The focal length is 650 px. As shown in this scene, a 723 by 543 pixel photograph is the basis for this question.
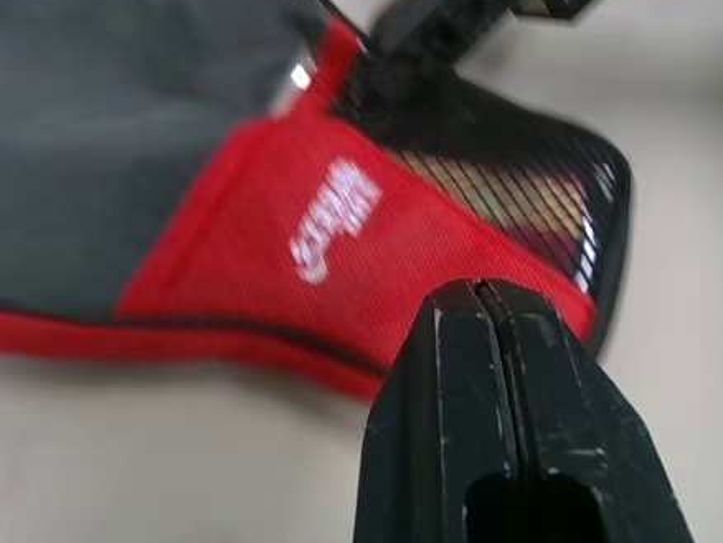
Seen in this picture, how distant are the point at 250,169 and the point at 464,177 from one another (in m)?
0.07

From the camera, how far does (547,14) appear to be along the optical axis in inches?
8.73

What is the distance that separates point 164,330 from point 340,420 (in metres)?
0.05

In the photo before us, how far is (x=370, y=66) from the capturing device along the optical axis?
0.23 m

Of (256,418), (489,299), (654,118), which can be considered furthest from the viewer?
(654,118)

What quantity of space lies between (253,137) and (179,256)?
43mm

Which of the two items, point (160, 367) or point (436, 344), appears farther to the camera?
point (160, 367)

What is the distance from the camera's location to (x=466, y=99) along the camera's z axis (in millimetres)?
233

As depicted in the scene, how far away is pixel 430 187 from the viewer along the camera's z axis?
0.21 m

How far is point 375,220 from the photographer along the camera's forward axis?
0.20m

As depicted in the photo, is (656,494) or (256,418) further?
(256,418)

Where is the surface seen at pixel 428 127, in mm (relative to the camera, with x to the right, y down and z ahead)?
(23, -50, 224)

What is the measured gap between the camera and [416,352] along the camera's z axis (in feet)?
0.24

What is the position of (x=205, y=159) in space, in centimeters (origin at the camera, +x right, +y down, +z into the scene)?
(-4.9, -3.6, 20.9)

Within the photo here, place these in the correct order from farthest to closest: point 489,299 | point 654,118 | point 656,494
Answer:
point 654,118
point 489,299
point 656,494

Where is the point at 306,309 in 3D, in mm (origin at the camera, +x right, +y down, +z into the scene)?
(-15, 10, 181)

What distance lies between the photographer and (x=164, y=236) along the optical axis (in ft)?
0.62

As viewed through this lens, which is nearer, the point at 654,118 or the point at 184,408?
the point at 184,408

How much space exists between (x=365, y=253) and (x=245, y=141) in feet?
0.17

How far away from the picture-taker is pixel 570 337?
7.4cm

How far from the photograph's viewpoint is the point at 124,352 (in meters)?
0.18

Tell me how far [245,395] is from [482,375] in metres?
0.13
